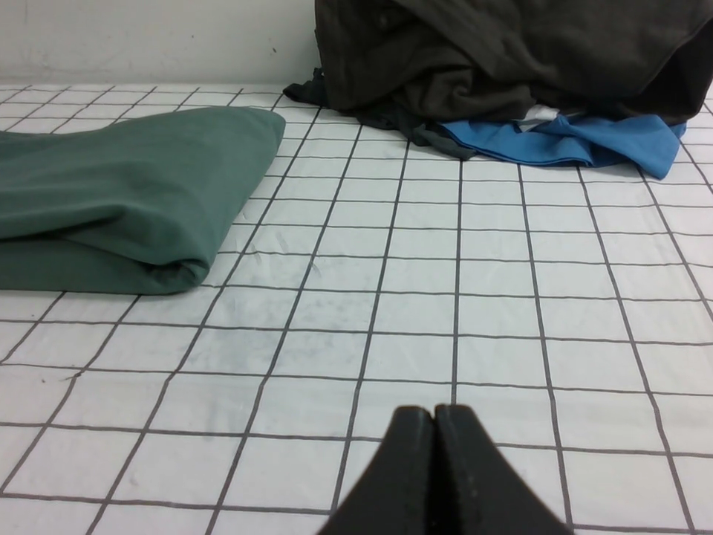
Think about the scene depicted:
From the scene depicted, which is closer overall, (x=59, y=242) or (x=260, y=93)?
(x=59, y=242)

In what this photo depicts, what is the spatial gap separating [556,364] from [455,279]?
0.099m

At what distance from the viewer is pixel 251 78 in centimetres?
80.8

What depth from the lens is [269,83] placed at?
806mm

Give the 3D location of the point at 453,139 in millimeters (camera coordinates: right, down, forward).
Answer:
(87, -115, 601)

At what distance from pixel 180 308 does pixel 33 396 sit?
9.2 cm

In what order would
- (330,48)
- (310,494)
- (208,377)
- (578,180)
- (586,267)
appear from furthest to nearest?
(330,48) → (578,180) → (586,267) → (208,377) → (310,494)

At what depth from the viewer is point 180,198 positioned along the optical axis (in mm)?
439

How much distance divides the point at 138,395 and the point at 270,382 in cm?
6.6

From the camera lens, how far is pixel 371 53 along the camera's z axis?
651 millimetres

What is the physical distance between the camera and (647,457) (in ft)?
0.973

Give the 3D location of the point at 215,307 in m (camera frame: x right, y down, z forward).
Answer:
(-0.084, 0.024, 0.414)

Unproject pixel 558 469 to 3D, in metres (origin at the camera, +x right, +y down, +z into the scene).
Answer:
(0.090, 0.090, 0.294)

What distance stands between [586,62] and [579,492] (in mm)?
417

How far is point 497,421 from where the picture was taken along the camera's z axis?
321mm

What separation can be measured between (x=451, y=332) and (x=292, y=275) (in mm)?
117

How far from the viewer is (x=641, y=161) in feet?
1.785

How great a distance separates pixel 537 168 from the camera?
56.9 cm

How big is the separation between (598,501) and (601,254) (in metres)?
0.213

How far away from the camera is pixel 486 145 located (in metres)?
0.593

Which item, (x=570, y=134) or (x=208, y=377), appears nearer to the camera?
(x=208, y=377)

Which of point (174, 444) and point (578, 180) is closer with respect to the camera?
point (174, 444)

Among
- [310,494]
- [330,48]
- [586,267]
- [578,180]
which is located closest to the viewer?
[310,494]
